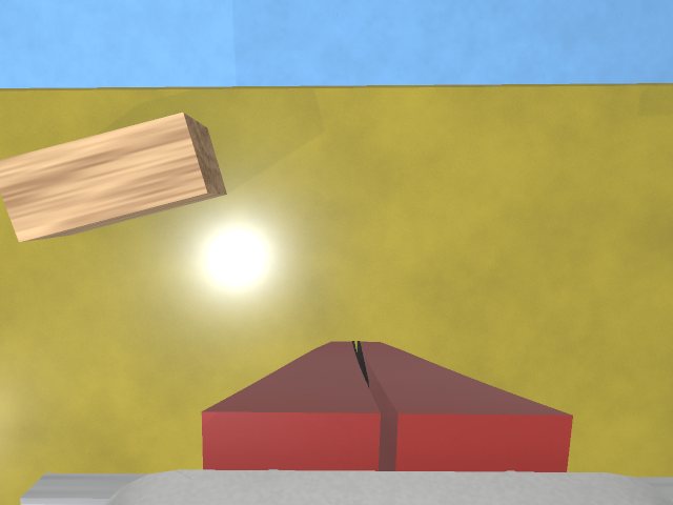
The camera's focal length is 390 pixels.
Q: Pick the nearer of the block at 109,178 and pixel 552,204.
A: the block at 109,178
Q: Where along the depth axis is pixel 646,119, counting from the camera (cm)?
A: around 24.0 cm
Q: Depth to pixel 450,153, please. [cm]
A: around 23.8 cm
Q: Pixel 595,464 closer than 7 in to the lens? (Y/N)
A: N
